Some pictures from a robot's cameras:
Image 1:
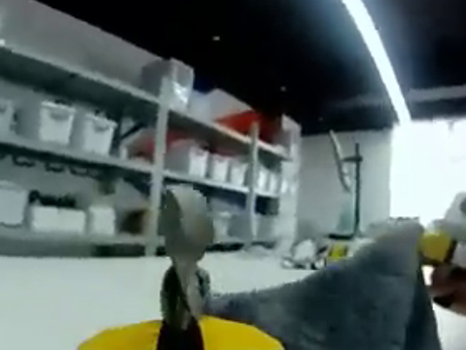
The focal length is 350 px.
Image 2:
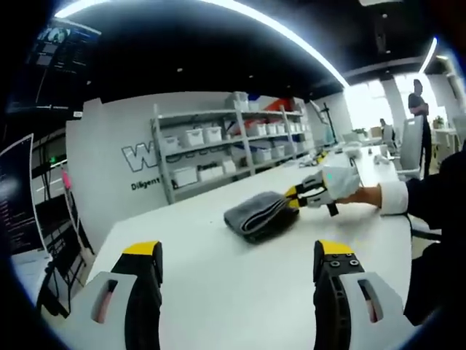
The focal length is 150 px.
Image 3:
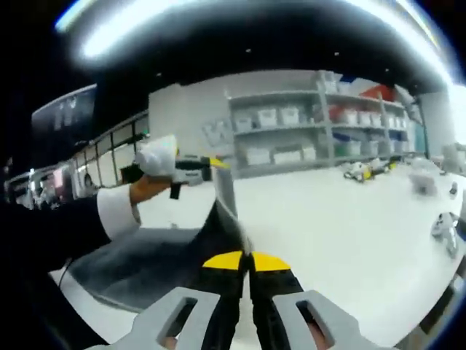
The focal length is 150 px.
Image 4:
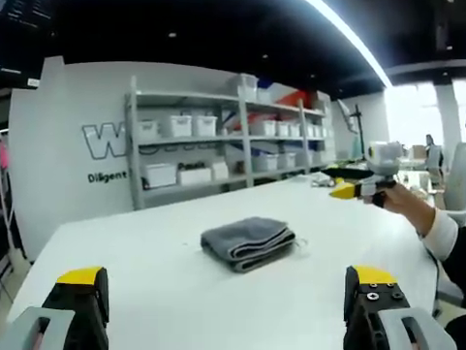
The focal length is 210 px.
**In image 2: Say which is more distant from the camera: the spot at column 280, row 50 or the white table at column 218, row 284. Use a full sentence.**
Between the spot at column 280, row 50 and the white table at column 218, row 284, the more distant from the lens is the spot at column 280, row 50.

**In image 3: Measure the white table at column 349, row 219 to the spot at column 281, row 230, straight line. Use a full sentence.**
The white table at column 349, row 219 and the spot at column 281, row 230 are 0.20 m apart.

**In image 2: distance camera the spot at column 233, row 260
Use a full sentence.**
The spot at column 233, row 260 appears at a camera distance of 0.30 m.

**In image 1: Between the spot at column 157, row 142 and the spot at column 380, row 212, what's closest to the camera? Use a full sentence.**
Depth-wise, of the spot at column 157, row 142 and the spot at column 380, row 212, the nearer is the spot at column 157, row 142.

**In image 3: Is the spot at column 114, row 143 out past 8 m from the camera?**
Nope.

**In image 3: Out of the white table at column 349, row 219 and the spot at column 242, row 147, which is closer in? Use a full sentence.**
The nearer to the camera, of the white table at column 349, row 219 and the spot at column 242, row 147, is the white table at column 349, row 219.

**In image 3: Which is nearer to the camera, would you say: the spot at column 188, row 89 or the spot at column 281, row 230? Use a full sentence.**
In the depth comparison of the spot at column 188, row 89 and the spot at column 281, row 230, the closer one is the spot at column 281, row 230.

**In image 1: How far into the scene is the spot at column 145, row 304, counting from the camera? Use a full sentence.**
Along the camera's viewing axis, the spot at column 145, row 304 is 0.62 m out.

